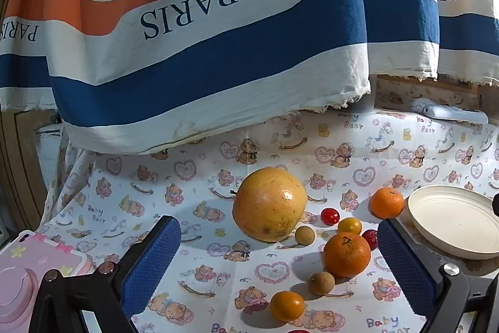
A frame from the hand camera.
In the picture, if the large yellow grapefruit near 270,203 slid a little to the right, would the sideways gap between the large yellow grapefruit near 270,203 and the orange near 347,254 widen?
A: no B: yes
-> A
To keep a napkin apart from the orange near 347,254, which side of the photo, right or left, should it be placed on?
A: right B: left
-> B
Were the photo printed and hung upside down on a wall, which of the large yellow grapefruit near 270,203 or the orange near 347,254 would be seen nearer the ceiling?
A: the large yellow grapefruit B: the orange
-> B
